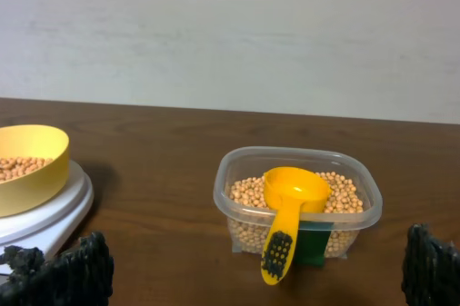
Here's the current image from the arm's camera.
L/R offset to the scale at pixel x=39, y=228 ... left: 20 centimeters
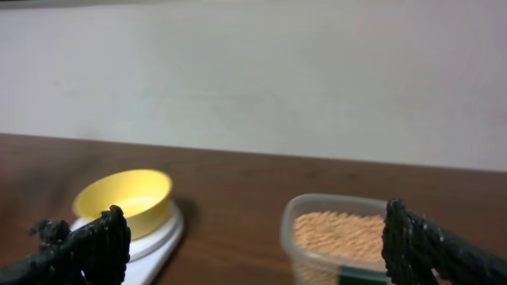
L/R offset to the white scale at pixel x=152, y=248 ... left: 12 centimeters
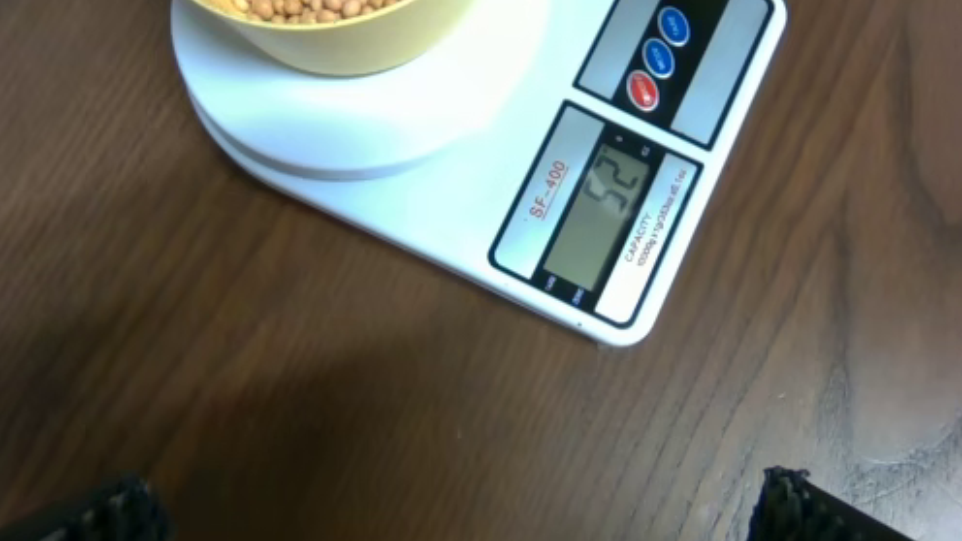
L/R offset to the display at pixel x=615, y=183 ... right: 6 centimeters
